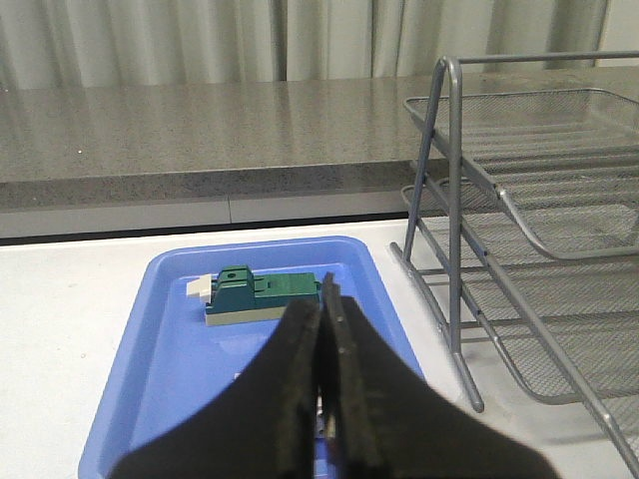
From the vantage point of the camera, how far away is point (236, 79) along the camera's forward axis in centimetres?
113.9

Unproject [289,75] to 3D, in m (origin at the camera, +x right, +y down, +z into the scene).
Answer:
(-0.071, -0.324, 1.117)

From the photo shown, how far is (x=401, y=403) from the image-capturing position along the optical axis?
6.9 cm

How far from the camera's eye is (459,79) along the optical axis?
0.41 m

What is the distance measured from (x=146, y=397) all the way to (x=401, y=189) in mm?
396

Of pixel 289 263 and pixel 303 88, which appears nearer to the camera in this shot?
pixel 289 263

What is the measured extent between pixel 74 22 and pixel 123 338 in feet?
2.78

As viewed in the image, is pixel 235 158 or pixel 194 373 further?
pixel 235 158

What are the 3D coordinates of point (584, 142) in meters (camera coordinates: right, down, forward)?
(0.288, -0.082, 0.539)

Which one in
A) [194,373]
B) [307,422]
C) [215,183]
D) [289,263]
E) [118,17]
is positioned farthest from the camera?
[118,17]

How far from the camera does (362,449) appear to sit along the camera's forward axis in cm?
6.3

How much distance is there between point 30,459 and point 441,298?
40.6 centimetres

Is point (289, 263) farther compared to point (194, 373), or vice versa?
point (289, 263)

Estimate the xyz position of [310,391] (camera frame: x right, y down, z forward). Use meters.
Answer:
(-0.002, 0.031, 0.087)

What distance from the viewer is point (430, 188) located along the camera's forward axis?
51.1 cm

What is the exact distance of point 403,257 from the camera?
60.2cm

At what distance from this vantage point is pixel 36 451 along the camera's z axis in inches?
15.34

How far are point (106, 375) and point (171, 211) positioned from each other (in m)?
0.28

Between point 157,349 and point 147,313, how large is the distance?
0.04 meters

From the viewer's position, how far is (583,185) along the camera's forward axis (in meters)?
0.48

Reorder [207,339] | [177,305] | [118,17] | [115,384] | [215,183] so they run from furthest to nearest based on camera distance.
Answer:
1. [118,17]
2. [215,183]
3. [177,305]
4. [207,339]
5. [115,384]

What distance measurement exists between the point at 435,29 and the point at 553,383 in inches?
36.34

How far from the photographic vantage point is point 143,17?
3.388 ft
